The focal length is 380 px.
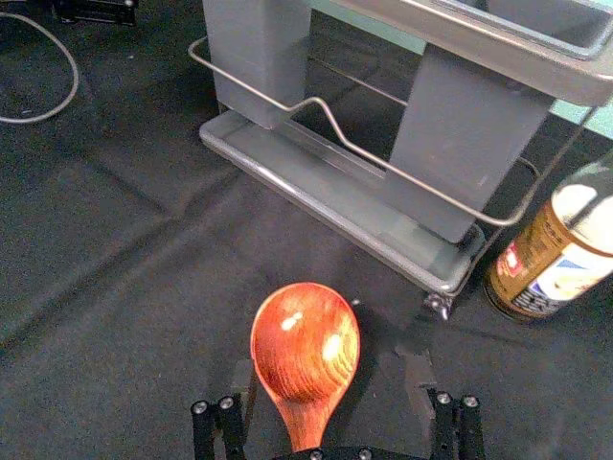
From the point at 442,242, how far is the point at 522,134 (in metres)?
0.122

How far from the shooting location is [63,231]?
266mm

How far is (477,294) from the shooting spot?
0.259 metres

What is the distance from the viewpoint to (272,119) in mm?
268

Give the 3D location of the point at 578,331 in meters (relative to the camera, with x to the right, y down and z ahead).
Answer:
(0.181, 0.067, 0.249)

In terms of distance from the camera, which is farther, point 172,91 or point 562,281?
point 172,91

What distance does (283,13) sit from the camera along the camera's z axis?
21.9 centimetres

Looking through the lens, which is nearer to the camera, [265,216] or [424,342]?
[424,342]

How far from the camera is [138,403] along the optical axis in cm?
20.9

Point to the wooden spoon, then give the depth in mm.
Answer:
[304,350], 219 mm

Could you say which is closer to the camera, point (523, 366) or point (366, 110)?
point (523, 366)

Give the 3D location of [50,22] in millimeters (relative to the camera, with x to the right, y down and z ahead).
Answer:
(-280, -229, 410)

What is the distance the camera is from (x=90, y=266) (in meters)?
0.252

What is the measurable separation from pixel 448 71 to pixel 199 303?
0.193 meters

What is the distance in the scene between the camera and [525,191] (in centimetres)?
32.2

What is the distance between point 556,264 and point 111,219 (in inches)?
11.26

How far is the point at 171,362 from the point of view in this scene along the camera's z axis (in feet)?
0.729

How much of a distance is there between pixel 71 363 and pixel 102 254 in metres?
0.073
